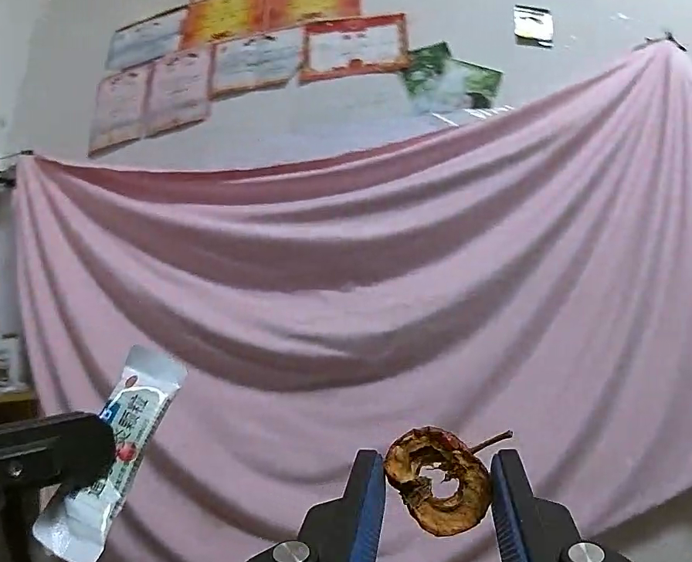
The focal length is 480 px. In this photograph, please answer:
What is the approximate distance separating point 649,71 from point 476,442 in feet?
3.453

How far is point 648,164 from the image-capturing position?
0.932m

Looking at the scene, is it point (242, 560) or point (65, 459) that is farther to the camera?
point (242, 560)

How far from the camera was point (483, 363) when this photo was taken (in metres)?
0.909

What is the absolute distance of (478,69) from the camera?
42.68 inches

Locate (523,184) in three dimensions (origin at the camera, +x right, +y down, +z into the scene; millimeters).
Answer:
(376, -217, 970)

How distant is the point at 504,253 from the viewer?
0.942 metres

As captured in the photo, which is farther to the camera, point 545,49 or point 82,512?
point 545,49

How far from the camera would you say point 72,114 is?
125.3 centimetres

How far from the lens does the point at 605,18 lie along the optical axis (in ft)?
3.522

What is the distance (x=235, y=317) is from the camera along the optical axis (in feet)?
3.232

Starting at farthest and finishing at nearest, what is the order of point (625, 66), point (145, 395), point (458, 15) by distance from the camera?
point (458, 15)
point (625, 66)
point (145, 395)

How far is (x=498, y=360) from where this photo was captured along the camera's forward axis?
905 mm

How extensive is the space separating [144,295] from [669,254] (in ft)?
3.865

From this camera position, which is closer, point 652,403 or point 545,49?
point 652,403

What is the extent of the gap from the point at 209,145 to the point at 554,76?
88.3 centimetres

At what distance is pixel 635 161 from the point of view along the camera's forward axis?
943mm

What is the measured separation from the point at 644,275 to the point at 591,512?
523mm

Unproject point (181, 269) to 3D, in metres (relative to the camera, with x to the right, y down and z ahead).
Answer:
(-0.375, -0.034, 1.035)

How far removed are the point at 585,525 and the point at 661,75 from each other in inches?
44.90

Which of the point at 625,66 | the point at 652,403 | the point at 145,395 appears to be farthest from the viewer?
the point at 625,66

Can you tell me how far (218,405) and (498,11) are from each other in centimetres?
121.4

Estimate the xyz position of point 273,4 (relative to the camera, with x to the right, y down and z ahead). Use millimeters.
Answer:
(-243, -809, 1215)
